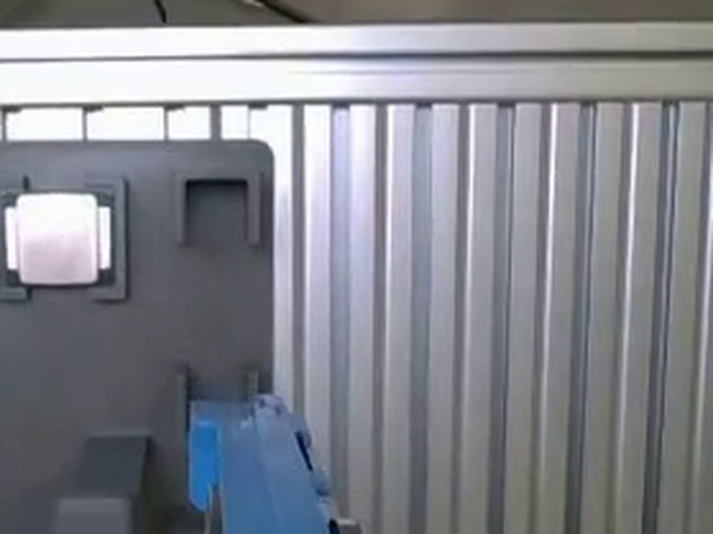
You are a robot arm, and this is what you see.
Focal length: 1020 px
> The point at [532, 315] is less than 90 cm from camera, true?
Yes
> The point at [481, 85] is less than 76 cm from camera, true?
Yes
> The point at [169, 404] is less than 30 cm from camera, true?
No
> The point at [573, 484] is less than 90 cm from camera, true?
Yes
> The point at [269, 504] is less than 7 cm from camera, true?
No
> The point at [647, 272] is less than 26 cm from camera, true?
No
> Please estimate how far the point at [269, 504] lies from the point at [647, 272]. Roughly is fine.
40 cm
